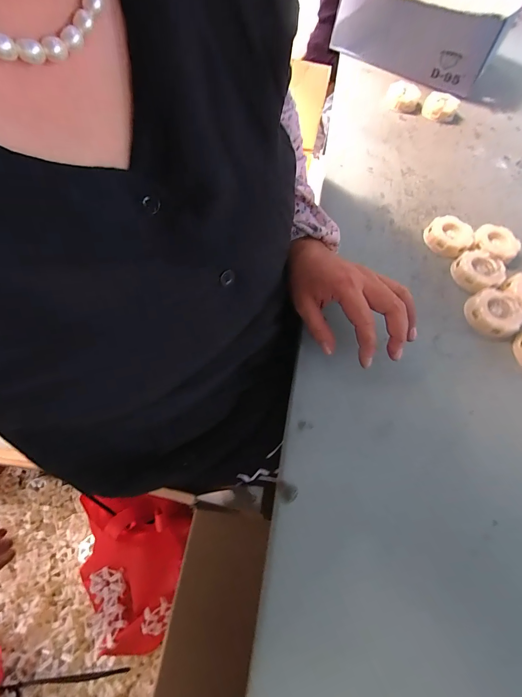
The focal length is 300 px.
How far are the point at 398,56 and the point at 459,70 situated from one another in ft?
0.41

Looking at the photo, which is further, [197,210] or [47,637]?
[47,637]

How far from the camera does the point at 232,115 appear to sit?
0.19 metres

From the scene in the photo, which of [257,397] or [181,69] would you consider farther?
[257,397]

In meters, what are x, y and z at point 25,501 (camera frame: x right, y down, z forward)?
(-0.548, 0.355, 0.700)

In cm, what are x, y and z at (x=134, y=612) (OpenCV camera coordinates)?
(-22.2, 46.2, 52.7)

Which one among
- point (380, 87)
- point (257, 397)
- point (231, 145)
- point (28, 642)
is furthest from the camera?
point (380, 87)

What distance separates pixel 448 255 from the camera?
41.3cm

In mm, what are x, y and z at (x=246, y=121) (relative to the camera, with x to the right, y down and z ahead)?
(-10, -150, 200)

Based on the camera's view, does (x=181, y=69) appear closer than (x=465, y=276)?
Yes

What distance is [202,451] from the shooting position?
33.7 cm

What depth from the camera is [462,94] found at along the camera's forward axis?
0.60 m

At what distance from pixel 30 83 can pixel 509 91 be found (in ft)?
3.24

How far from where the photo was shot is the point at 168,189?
18.5 cm

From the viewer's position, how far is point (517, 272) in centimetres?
38.8

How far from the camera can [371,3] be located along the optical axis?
23.90 inches

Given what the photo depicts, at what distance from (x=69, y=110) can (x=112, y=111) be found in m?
0.02

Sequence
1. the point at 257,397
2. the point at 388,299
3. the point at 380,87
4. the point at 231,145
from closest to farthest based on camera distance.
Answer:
the point at 231,145, the point at 388,299, the point at 257,397, the point at 380,87

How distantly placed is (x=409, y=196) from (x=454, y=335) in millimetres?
250

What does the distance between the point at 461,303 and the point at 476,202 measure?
0.21 metres

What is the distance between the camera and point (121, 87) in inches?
6.35

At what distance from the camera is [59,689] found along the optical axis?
515 millimetres

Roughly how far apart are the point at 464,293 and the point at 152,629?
72.1cm
